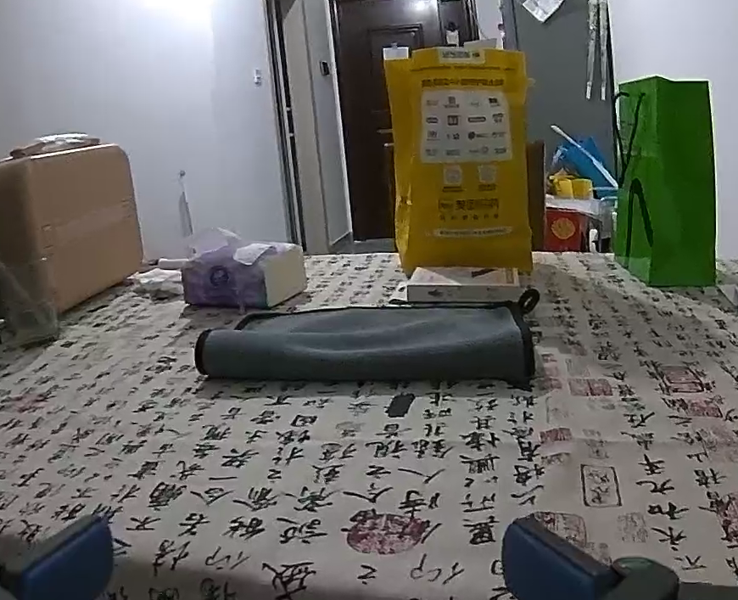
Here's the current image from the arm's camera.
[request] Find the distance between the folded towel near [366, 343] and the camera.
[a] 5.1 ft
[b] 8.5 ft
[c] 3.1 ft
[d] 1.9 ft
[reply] d
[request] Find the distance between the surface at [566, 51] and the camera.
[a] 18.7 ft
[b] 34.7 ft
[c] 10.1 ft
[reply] c
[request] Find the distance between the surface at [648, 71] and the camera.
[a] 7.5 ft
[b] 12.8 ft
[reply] a
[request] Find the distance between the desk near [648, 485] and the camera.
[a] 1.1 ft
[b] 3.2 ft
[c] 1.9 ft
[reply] a
